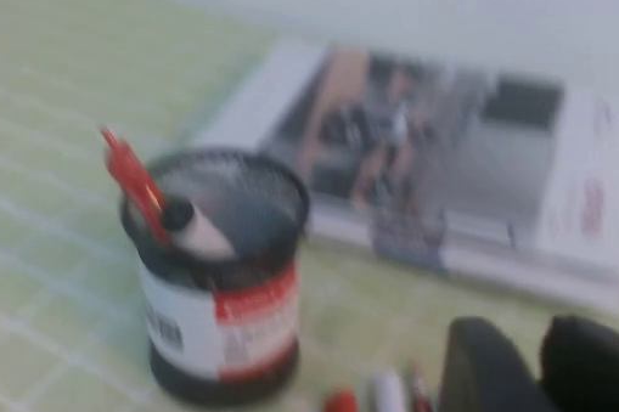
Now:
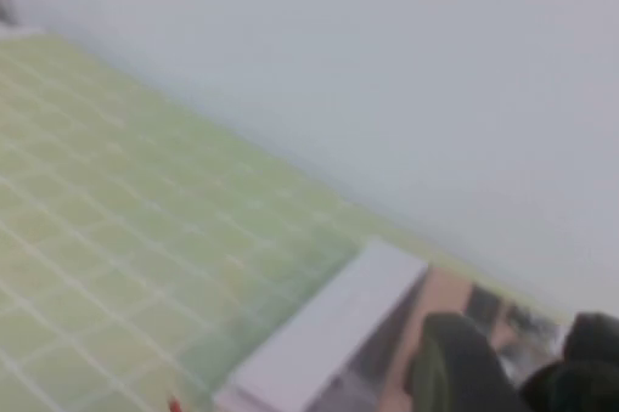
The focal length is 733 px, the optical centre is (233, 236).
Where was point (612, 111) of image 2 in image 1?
out of view
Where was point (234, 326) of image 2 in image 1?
[176, 137]
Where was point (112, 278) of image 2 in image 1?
[66, 127]
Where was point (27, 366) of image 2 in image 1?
[10, 200]
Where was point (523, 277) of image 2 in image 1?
[419, 42]
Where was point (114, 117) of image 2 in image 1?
[38, 7]
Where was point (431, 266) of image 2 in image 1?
[335, 51]
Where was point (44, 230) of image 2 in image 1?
out of view
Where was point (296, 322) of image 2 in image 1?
[224, 116]
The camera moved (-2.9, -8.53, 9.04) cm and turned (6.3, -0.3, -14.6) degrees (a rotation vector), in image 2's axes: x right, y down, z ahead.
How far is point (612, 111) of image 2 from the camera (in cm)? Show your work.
In image 1: out of view, so can't triangulate
Estimated depth ~ 48.6 cm
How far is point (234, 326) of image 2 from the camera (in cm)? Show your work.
In image 1: (176, 137)
Lens distortion: small
Corrected for the turn = (176, 137) rotated by (-6.3, 0.3, 14.6) degrees = (197, 207)
Shift in y = 207 - 326 = -119 px
Pixels from centre = 207 - 236 = -29 px
Depth = (focal length * move down - pixels from centre * move ahead) / shift = (733 * (-8.53) - (-29) * 9.04) / (-119) = (-6252.49 - (-262.16)) / (-119) = -5990.33 / (-119) = 50.3 cm
